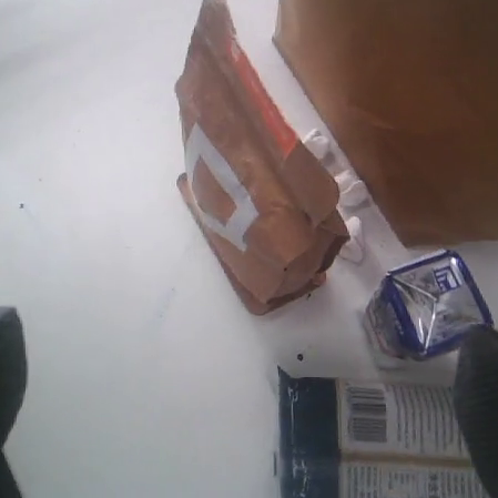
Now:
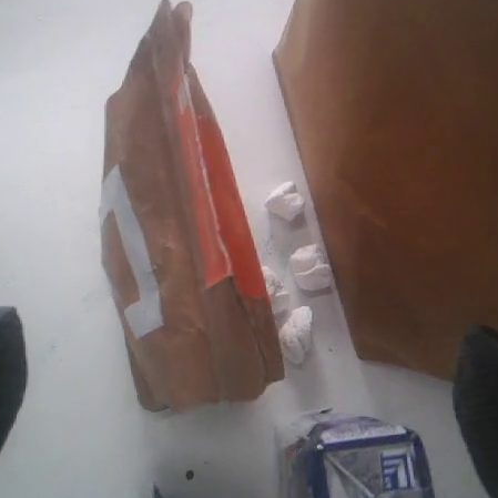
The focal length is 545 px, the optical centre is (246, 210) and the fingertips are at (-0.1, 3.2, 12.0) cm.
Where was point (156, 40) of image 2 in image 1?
[206, 24]
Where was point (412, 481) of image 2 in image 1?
[459, 282]
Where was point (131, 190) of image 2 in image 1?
[210, 135]
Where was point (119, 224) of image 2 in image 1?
[207, 163]
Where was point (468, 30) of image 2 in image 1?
out of view
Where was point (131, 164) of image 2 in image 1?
[206, 118]
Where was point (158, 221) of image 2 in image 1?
[236, 147]
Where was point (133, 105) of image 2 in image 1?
[197, 77]
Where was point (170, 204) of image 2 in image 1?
[242, 130]
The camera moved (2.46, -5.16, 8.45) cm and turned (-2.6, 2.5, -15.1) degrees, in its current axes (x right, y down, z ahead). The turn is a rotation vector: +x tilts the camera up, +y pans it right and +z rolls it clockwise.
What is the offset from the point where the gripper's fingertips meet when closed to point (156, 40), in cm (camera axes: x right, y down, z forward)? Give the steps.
Same point in image 1: (206, 24)
Lens distortion: small
Without the rotation = (206, 24) rotated by (2.6, -2.5, 15.1) degrees = (236, -11)
Disparity in x = 236 - 156 = 80 px
Pixels from centre = 236 - 246 = -10 px
Depth = (focal length · move right - pixels from centre · move ahead) / disparity = (545 · 2.46 - (-10) · 8.45) / 80 = (1340.7 - (-84.5)) / 80 = 1425.2 / 80 = 17.8 cm
Right of the camera = (x - centre x) · depth / focal length = (156 - 246) · 17.8 / 545 = -2.9 cm
Down from the camera = (y - centre y) · depth / focal length = (40 - 210) · 17.8 / 545 = -5.6 cm
Offset = (right, down, depth) - fingertips = (-2.9, -5.6, 17.8) - (-0.1, 3.2, 12.0) = (-2.8, -8.8, 5.8) cm
Between the fingers? no
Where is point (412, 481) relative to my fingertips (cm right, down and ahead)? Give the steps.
Same point in image 1: (459, 282)
Lens distortion: small
Without the rotation = (459, 282) rotated by (2.6, -2.5, 15.1) degrees = (409, 305)
Disparity in y = 305 - 481 = -176 px
Pixels from centre = 305 - 210 = 95 px
Depth = (focal length · move down - pixels from centre · move ahead) / disparity = (545 · (-5.16) - 95 · 8.45) / (-176) = (-2812.2 - 802.75) / (-176) = -3614.95 / (-176) = 20.5 cm
Right of the camera ≈ 6.1 cm
Down from the camera ≈ 10.1 cm
Offset = (right, down, depth) - fingertips = (6.1, 10.1, 20.5) - (-0.1, 3.2, 12.0) = (6.2, 6.9, 8.5) cm
Between the fingers? no
